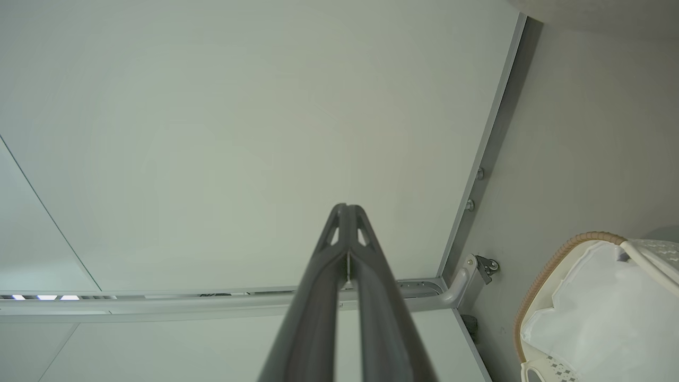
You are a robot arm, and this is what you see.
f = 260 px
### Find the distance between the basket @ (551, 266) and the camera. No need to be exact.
Around 39 cm

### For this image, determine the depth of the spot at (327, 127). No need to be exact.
Around 62 cm

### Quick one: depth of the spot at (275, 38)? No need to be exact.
Around 52 cm

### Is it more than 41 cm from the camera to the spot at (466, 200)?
Yes

